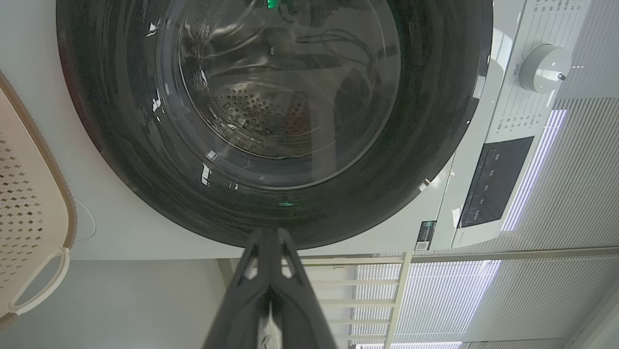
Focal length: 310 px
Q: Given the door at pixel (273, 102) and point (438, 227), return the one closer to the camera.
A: door at pixel (273, 102)
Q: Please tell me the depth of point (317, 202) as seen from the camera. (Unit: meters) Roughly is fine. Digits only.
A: 0.43
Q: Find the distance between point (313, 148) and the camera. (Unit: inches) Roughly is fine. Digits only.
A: 17
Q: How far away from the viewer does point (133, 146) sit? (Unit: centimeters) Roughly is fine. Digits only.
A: 36
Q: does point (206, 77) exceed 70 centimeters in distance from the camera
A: Nope.
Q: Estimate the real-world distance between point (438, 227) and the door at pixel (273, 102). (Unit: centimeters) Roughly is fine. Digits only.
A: 32
